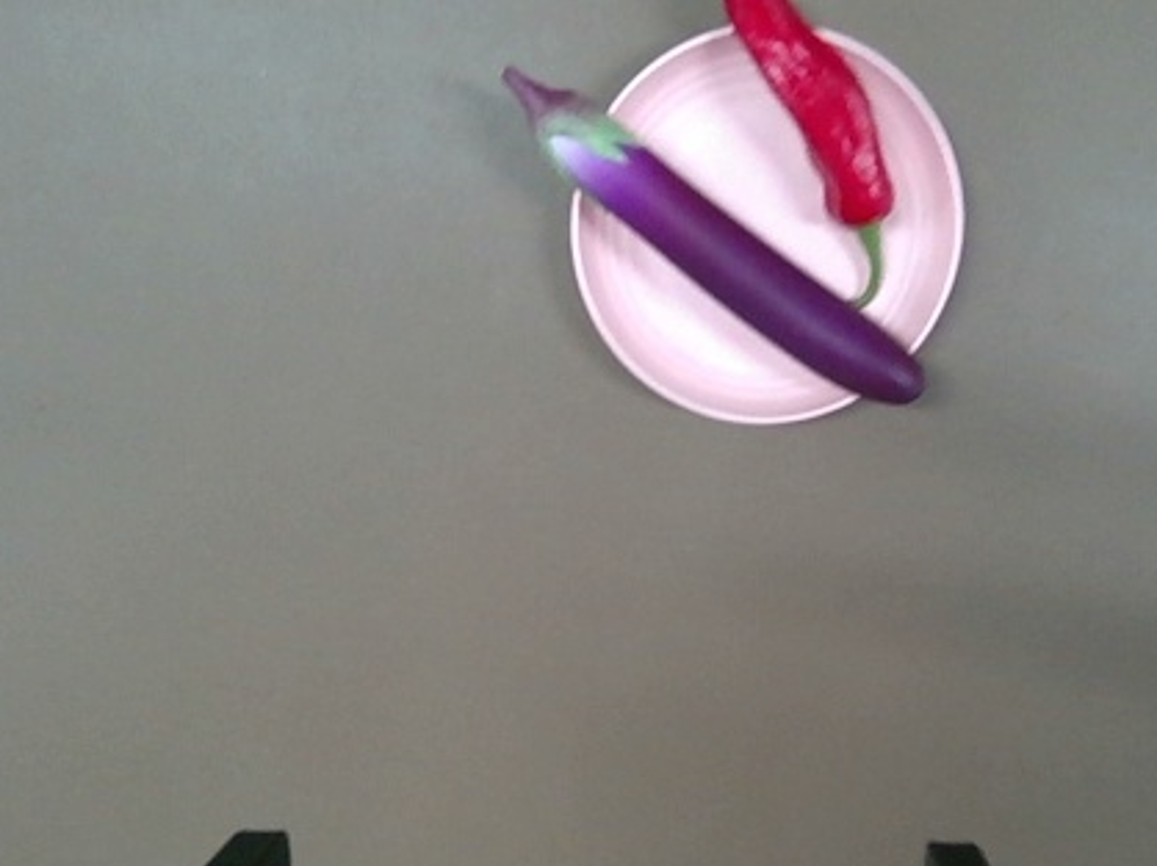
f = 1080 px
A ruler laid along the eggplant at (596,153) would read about 0.246 meters.
